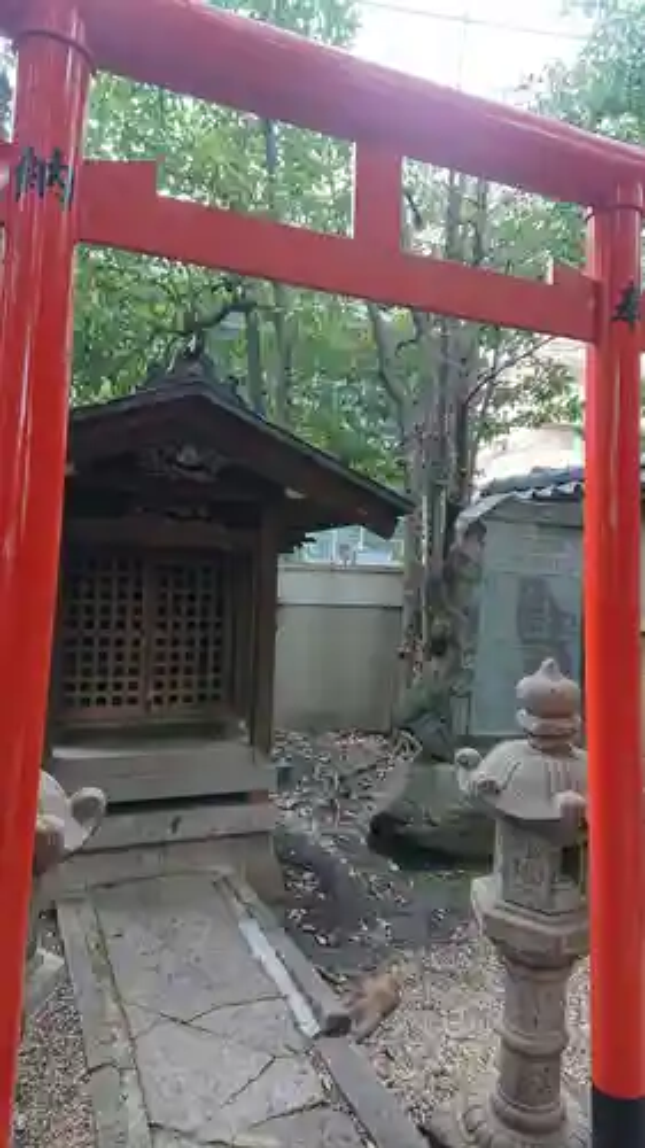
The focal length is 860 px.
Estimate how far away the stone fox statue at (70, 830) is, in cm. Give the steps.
Edges: (44, 770), (36, 877)
Physical size ≈ 29.4 cm
Apparent size = √((44 − 36)² + (877 − 770)²) = 107 px
Depth = focal length × physical size / apparent size = 860 × 29.4 / 107 = 236.3 cm
